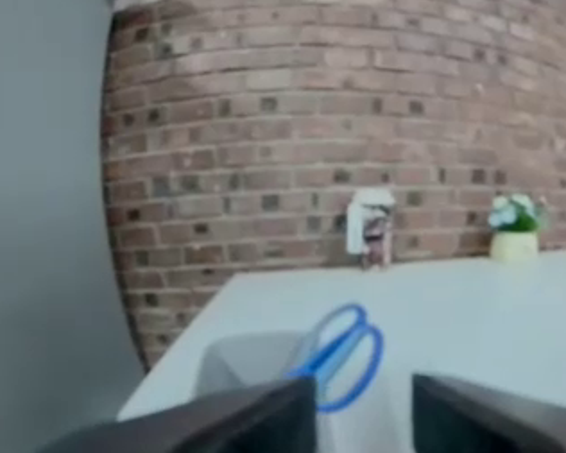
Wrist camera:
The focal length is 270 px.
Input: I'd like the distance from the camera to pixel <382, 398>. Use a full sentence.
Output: The camera is separated from pixel <382, 398> by 217 mm.
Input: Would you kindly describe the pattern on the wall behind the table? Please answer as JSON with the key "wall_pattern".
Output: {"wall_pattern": "rows of bricks, with some darker bricks scattered among them"}
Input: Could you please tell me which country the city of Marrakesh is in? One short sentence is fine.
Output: Marrakesh is in Morocco.
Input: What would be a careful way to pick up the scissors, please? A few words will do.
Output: Grip the handles, avoiding the blades.
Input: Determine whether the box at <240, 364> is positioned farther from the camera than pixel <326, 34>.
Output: no
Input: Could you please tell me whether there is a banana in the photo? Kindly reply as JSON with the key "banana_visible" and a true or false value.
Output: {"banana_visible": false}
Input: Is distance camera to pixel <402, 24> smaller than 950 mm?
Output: yes
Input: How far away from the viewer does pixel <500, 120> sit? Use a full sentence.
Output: Pixel <500, 120> has a depth from the camera of 559 mm.
